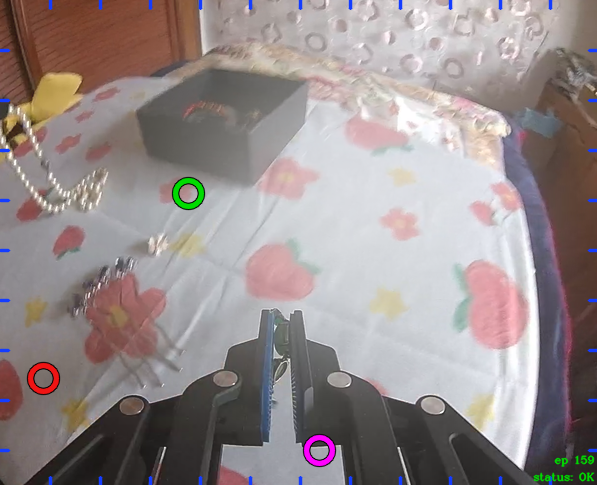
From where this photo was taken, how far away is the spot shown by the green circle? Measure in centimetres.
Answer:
24.7 centimetres.
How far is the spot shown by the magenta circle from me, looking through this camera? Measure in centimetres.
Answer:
13.6 centimetres.
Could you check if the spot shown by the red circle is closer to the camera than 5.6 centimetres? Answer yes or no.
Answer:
No.
